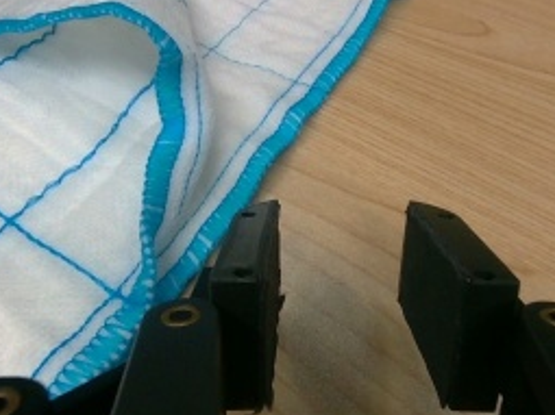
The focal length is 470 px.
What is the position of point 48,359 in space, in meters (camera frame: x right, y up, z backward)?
(-0.052, -0.035, -0.108)

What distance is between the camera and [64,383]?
92 millimetres

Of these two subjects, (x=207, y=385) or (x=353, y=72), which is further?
(x=353, y=72)

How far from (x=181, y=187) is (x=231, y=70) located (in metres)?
0.06

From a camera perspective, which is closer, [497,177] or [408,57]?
[497,177]

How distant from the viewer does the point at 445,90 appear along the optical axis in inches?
6.43

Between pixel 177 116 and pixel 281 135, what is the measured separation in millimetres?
32

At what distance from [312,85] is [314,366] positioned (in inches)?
3.69

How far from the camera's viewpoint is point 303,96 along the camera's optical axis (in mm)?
158

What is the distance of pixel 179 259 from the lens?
4.63 inches

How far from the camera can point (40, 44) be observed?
15.9cm

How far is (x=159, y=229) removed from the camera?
12.5cm

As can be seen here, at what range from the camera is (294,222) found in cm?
13.3

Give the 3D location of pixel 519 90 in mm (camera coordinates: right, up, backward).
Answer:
(85, 41, -163)

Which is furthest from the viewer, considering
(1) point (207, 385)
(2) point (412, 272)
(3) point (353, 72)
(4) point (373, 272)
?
(3) point (353, 72)

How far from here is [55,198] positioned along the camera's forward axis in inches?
5.35

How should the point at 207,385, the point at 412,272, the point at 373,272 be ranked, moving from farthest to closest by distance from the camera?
1. the point at 373,272
2. the point at 412,272
3. the point at 207,385

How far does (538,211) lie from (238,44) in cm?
11.6

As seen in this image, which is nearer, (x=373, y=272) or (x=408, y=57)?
(x=373, y=272)

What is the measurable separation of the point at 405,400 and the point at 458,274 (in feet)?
0.16

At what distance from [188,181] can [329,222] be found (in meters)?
0.04

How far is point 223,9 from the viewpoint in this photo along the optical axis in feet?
0.61

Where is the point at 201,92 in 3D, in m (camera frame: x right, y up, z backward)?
(-0.022, 0.034, -0.141)
